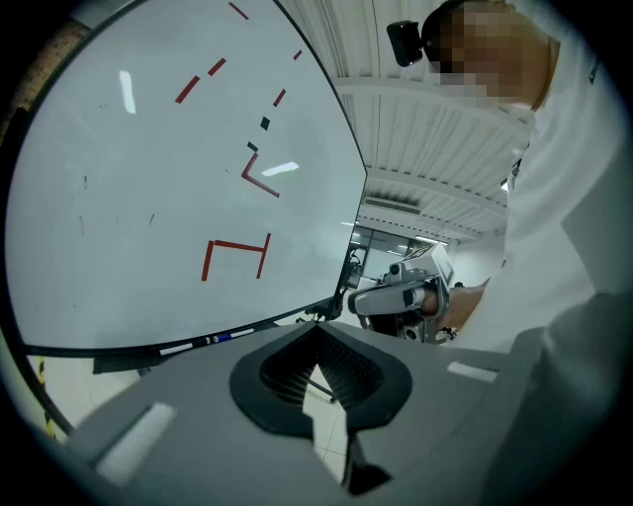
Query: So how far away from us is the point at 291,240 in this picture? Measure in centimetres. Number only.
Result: 45.5
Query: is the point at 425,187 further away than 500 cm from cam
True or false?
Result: false
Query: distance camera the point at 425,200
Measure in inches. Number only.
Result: 110.0
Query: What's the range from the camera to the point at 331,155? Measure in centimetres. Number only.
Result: 52.5
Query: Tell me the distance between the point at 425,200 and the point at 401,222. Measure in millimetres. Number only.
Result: 1539
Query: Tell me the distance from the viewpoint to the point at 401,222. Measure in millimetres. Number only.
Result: 4297
